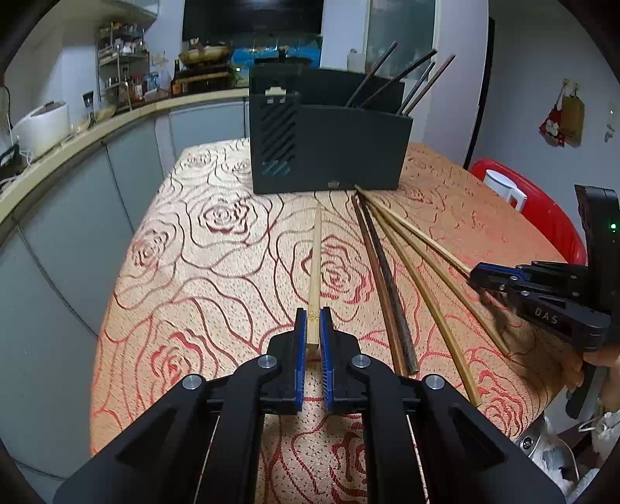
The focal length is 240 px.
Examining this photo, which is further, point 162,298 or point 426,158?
point 426,158

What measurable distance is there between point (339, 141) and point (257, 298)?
20.8 centimetres

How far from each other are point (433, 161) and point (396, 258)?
41.8cm

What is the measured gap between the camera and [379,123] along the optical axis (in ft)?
0.84

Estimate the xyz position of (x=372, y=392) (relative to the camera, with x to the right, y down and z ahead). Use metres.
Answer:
(0.019, 0.040, 0.061)

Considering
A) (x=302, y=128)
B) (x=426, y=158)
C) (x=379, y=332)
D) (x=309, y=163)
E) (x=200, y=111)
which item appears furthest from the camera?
(x=200, y=111)

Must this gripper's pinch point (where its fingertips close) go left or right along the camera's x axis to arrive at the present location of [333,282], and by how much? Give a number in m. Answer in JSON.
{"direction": "right", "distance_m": 0.020}

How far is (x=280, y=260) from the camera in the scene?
0.21 metres

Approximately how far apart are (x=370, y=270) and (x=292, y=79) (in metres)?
0.21

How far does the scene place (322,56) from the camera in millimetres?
1183

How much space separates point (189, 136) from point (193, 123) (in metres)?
0.07

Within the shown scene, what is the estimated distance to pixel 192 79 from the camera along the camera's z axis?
830 millimetres

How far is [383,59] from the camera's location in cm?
22.6

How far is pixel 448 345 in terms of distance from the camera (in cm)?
15.1

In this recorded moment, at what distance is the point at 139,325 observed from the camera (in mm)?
146

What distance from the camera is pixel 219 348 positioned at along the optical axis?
0.472 feet

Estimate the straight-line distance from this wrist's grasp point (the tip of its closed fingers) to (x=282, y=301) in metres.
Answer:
0.05

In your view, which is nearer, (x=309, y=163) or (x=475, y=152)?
(x=309, y=163)

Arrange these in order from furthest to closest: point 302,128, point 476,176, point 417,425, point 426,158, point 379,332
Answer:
point 476,176 → point 426,158 → point 302,128 → point 379,332 → point 417,425

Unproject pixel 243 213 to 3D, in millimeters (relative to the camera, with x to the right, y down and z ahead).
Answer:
(-75, -49, 262)

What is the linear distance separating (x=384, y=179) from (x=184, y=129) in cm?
103.9

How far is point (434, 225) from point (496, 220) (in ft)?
0.53

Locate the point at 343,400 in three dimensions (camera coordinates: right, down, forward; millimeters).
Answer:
(10, 42, 61)

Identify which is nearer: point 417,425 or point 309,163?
point 417,425

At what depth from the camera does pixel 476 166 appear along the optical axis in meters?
0.78

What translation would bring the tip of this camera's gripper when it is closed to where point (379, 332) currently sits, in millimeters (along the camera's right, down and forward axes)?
(51, 19, 30)

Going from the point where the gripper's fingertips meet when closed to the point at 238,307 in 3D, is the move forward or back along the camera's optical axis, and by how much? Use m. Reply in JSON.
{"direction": "forward", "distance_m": 0.039}
